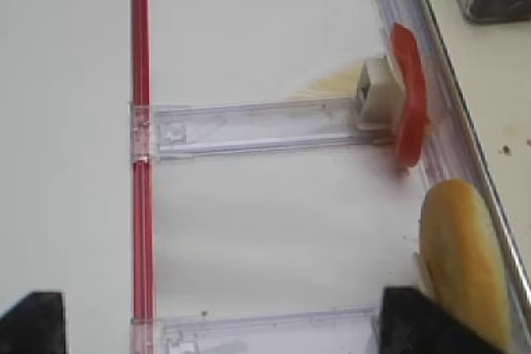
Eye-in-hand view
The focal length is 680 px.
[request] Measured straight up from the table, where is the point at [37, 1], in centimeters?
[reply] Approximately 0.0cm
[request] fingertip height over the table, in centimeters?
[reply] Approximately 21.0cm
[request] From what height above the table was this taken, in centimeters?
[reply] Approximately 32.7cm
